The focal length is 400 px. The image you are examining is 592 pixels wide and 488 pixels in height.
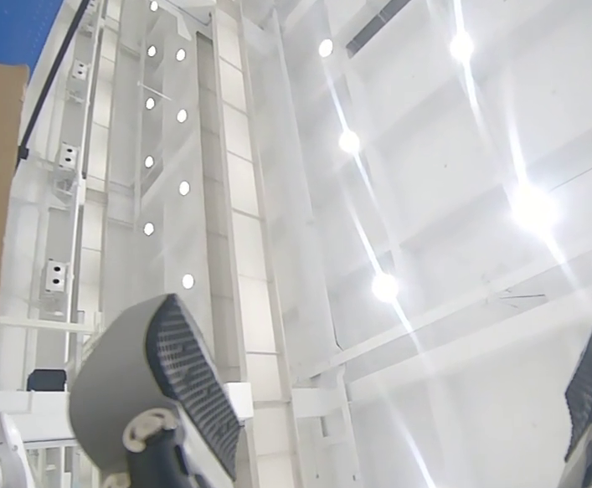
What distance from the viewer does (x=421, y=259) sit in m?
6.939

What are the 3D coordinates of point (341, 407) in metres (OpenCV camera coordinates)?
(0.826, 3.167, 7.484)

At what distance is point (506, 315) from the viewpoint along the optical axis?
570.2 centimetres

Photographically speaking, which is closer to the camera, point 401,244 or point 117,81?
point 401,244

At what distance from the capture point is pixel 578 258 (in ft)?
16.738

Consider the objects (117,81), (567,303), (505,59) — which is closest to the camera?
(567,303)

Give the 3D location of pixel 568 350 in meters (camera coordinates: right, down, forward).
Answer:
(3.826, 1.455, 4.885)

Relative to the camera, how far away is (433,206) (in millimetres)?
6908

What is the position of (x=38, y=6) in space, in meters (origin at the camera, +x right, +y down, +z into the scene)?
(-1.229, -1.132, 2.289)

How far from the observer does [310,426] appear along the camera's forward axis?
7.908 m

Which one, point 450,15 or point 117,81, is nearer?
point 450,15

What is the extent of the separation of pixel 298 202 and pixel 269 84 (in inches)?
123.13

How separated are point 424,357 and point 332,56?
22.092 feet

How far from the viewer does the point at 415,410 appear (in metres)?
6.383

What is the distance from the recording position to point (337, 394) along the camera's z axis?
7.603 m

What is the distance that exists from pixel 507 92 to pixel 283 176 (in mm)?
4945

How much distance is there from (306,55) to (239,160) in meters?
2.818

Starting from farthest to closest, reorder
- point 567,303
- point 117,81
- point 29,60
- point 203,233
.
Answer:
point 117,81 > point 203,233 > point 567,303 > point 29,60

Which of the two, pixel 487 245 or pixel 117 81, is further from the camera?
pixel 117 81

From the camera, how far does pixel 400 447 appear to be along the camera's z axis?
646.1 cm

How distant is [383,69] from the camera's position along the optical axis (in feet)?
26.942

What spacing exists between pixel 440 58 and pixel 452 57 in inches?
9.68

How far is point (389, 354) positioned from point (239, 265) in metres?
3.632
